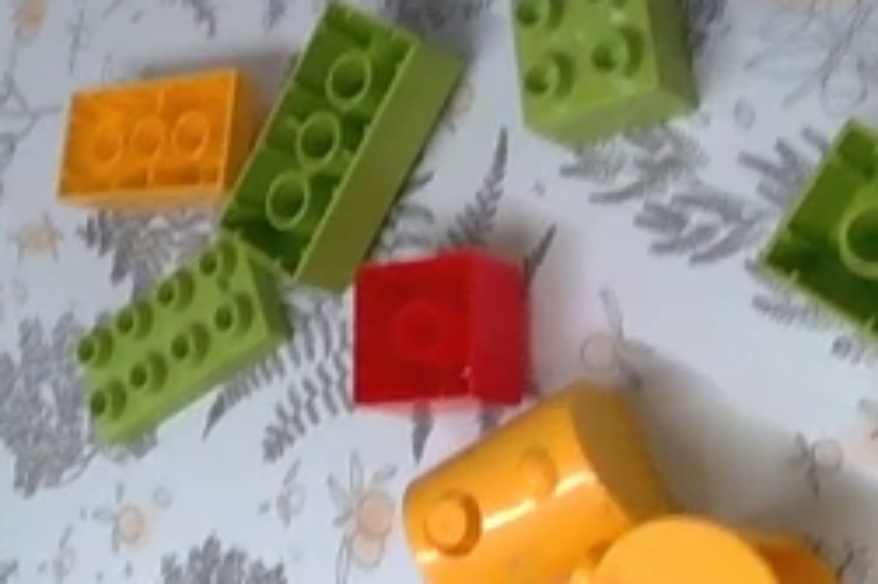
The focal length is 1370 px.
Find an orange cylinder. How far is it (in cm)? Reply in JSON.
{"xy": [533, 494], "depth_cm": 25.9}
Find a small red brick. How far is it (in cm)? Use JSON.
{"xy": [439, 326], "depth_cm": 29.1}
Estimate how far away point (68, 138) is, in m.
0.383
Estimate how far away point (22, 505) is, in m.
0.393
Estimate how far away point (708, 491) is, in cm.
26.9
